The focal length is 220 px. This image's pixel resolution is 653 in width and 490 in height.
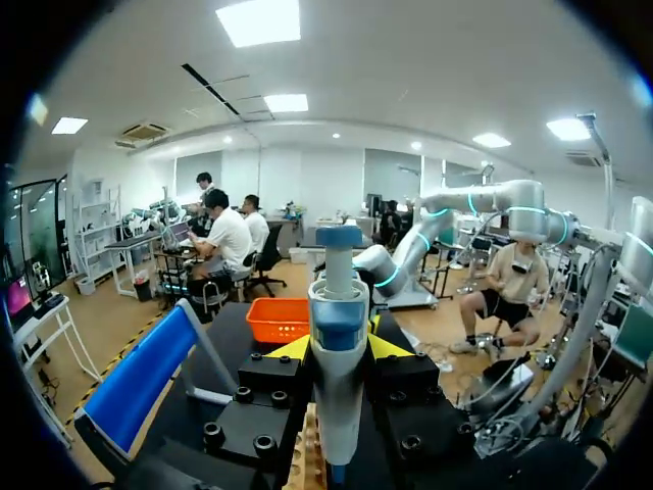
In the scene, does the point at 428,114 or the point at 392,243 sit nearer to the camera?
the point at 428,114

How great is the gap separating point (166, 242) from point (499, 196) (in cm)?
288.6

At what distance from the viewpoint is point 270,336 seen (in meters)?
0.613

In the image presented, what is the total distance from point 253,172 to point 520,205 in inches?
215.86

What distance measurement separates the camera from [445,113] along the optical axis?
2475mm

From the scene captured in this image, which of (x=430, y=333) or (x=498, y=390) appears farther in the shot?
(x=430, y=333)

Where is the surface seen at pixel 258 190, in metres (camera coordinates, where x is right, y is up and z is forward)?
(-1.955, 1.625, 4.976)

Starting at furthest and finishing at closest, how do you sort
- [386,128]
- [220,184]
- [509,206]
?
1. [220,184]
2. [386,128]
3. [509,206]

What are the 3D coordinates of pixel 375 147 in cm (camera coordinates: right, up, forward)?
(96.1, 269.1, 486.2)

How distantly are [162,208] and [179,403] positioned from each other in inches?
123.91

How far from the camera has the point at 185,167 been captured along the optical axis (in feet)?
15.049

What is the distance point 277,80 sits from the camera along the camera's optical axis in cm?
184.3

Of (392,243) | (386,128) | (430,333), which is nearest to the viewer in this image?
(430,333)

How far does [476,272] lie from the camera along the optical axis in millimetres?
3662

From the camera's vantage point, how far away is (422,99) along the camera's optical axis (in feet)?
7.154

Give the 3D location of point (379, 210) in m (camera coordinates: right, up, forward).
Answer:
(1.040, 1.119, 5.265)

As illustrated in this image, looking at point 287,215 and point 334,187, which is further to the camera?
point 334,187

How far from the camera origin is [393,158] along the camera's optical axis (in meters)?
5.231

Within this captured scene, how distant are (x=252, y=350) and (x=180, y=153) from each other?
231.95 inches

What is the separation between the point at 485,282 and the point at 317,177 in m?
4.326

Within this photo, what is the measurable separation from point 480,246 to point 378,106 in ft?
8.597

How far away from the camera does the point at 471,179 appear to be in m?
5.229

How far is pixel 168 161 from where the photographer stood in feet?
14.450
